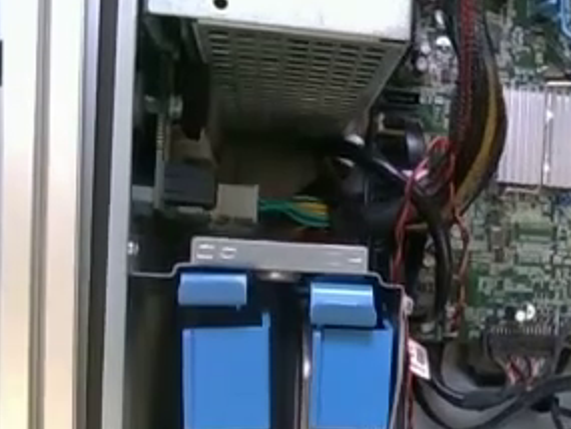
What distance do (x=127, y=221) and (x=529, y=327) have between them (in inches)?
8.35

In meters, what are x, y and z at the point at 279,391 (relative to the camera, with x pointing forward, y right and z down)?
(0.217, -0.002, 0.049)

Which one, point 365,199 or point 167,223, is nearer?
point 167,223

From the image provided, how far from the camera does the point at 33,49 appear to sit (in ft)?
1.20

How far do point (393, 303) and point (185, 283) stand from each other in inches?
2.09

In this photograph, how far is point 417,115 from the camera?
1.112 ft

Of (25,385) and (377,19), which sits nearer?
(377,19)

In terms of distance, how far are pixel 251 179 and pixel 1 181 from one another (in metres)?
0.11

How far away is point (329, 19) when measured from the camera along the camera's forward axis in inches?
7.88

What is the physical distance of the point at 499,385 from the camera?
340 mm

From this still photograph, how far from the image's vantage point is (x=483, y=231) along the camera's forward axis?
0.34m

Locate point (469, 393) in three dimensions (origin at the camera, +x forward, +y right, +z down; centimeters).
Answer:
(33.5, 8.0, 7.8)

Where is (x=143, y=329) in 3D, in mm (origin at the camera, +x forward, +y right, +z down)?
(208, -36, 30)

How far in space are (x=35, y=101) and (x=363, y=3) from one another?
20.3 cm

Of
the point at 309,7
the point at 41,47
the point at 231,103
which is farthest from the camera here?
the point at 41,47

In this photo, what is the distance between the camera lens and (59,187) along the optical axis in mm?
360

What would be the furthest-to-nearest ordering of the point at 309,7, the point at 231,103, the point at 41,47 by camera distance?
the point at 41,47 > the point at 231,103 > the point at 309,7

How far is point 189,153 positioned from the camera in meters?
0.25

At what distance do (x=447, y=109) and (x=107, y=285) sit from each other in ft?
0.66

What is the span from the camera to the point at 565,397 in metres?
0.35

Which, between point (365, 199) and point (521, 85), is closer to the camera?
point (365, 199)

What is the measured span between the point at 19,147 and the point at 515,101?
212 millimetres

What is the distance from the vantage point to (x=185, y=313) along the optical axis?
0.20m
